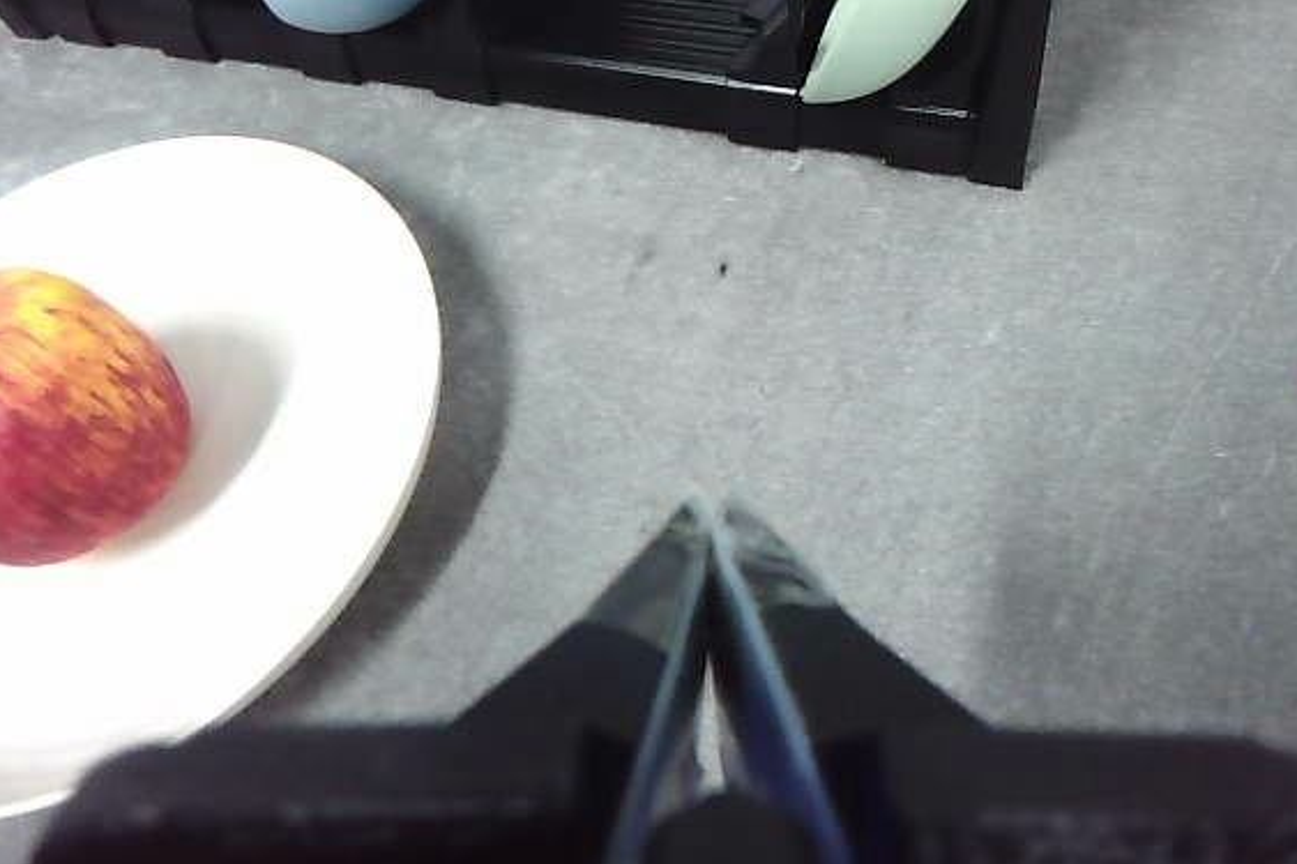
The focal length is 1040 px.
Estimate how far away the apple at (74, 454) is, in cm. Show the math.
Real span ≈ 7.0 cm
Edges: (74, 282), (74, 556)
Span in pixels = 556 - 282 = 274 px
Depth = focal length × real span / span in pixels = 1040 × 7.0 / 274 = 26.6 cm
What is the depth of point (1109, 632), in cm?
23.6
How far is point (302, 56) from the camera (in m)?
0.372
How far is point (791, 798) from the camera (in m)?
0.082
